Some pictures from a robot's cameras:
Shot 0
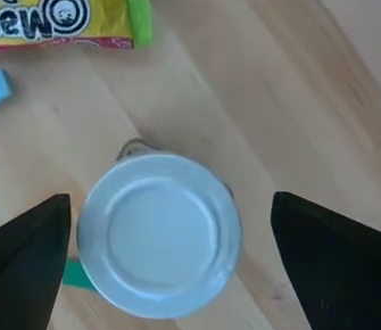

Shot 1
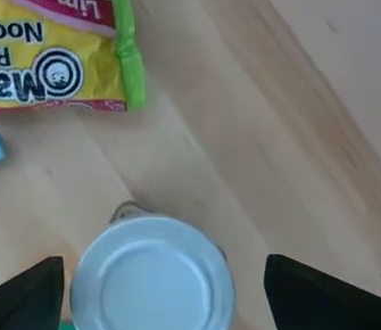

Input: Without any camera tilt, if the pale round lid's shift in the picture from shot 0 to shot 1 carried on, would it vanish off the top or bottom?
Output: bottom
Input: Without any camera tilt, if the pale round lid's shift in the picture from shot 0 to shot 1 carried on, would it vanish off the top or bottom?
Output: bottom
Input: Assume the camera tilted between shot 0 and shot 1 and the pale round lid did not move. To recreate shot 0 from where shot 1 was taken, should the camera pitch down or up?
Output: down
